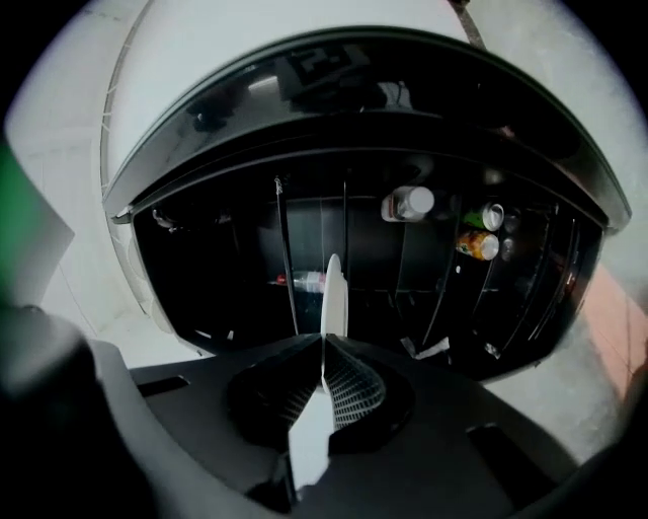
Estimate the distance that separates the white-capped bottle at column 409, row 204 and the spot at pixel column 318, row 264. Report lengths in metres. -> 0.310
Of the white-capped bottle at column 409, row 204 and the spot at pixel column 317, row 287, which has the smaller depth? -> white-capped bottle at column 409, row 204
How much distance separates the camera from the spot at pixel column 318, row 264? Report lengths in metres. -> 0.456
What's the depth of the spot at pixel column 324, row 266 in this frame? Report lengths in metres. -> 0.453
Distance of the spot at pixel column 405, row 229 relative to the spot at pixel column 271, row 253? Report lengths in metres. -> 0.404
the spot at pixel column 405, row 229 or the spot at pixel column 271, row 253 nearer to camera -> spot at pixel column 405, row 229
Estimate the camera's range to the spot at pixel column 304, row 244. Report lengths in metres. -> 0.448
